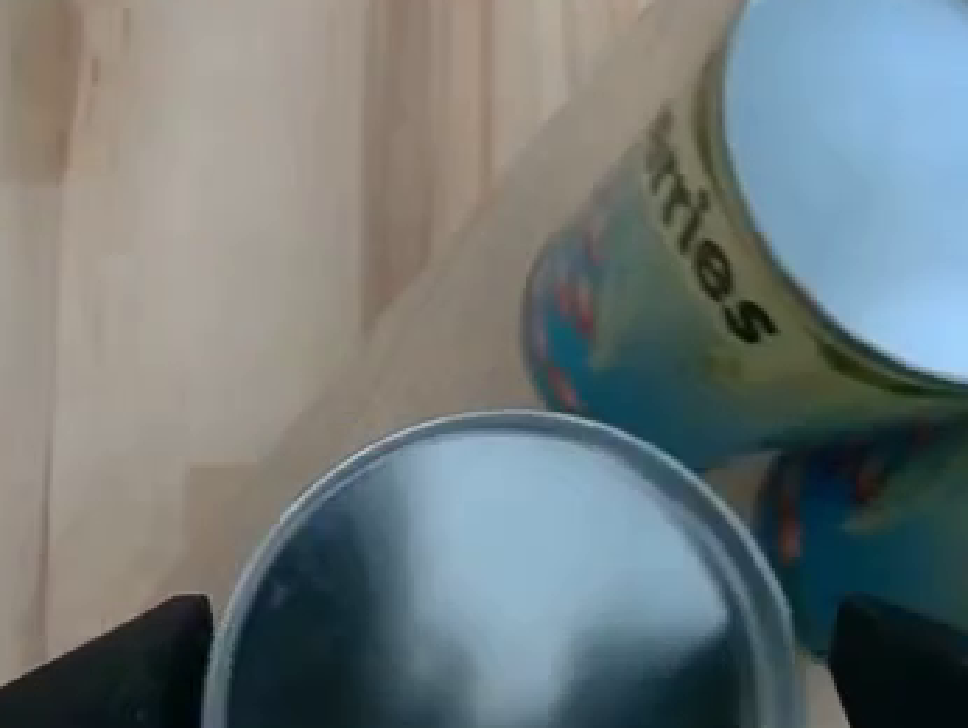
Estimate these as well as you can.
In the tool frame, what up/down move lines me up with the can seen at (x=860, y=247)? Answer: up 42 millimetres
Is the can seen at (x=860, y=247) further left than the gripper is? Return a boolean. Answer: false
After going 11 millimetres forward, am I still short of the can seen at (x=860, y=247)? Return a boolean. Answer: true
